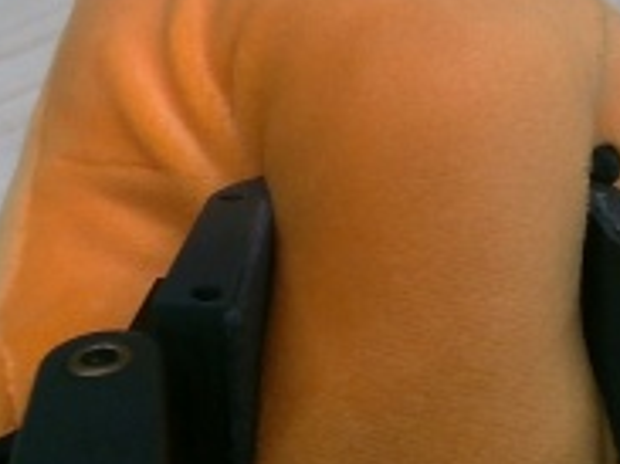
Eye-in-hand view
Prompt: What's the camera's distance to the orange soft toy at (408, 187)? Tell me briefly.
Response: Close to 89 mm.

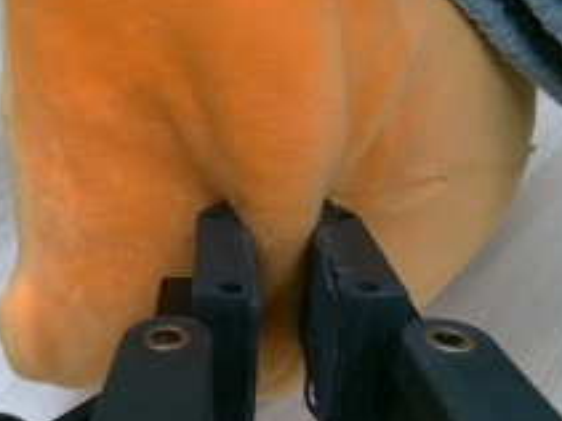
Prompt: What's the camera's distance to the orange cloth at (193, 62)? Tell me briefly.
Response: Close to 104 mm.

